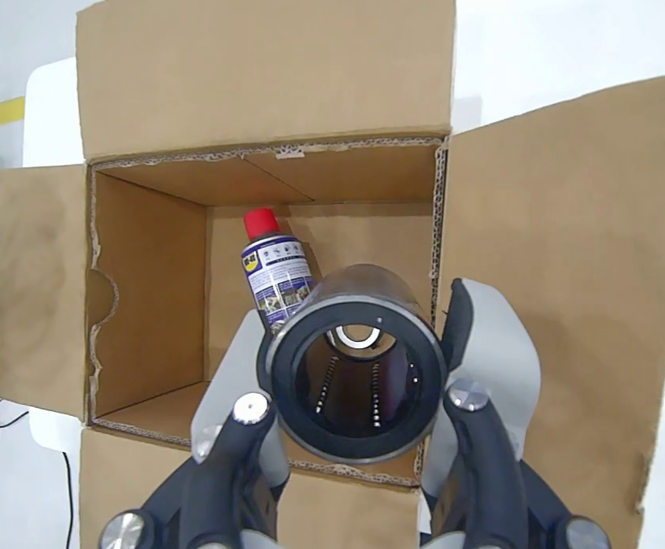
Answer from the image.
Question: how far away is the metal sleeve at 358,395 from the camera in this shot
[1] 124 millimeters [2] 84 millimeters [3] 57 millimeters [4] 182 millimeters
Answer: [1] 124 millimeters

Question: What's the camera's distance to the surface at 657,324?
[1] 68 millimeters [2] 132 millimeters
Answer: [2] 132 millimeters

Question: Determine the distance from the metal sleeve at 358,395 to the surface at 509,239.
[1] 35 millimeters [2] 124 millimeters [3] 53 millimeters [4] 81 millimeters
Answer: [2] 124 millimeters

